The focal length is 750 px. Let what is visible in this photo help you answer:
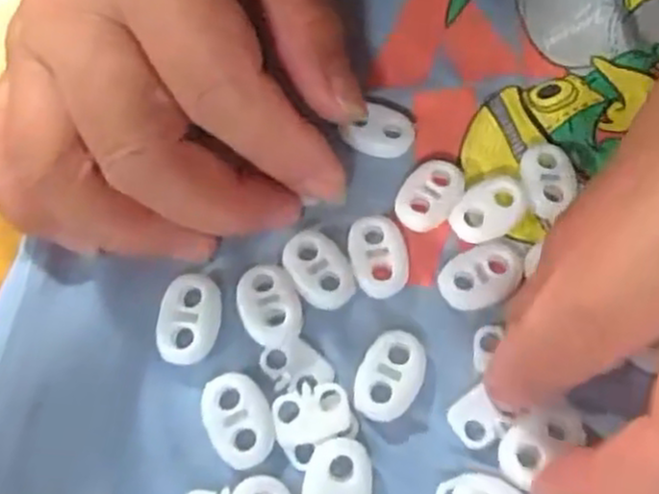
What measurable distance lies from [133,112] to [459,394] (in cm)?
10.3

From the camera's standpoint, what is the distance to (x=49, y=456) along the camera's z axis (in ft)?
0.577

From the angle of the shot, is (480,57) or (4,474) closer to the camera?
(4,474)

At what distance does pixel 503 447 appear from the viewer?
179 millimetres

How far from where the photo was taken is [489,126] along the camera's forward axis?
21.4 centimetres

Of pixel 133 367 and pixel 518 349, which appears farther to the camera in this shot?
pixel 133 367

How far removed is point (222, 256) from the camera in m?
0.201

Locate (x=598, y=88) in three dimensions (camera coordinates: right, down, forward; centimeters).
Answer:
(8.2, -4.8, 22.2)

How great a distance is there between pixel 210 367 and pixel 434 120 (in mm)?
93

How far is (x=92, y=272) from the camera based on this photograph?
0.642 feet

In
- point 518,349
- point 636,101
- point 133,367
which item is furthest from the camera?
point 636,101

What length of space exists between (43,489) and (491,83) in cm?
15.7

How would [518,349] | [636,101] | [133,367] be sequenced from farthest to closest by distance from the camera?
[636,101] → [133,367] → [518,349]

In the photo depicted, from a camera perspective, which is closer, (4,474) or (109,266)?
(4,474)

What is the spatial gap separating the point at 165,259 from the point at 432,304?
0.070 meters

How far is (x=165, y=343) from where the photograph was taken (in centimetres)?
18.9

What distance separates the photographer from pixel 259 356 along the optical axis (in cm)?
19.3

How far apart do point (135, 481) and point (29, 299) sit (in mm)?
51

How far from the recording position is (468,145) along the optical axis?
0.213 meters

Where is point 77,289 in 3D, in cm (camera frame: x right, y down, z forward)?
(-6.2, 1.0, 19.3)

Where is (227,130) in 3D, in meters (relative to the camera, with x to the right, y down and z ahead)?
(-0.023, -0.028, 0.174)

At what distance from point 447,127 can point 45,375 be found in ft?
0.407

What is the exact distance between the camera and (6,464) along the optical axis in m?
0.171
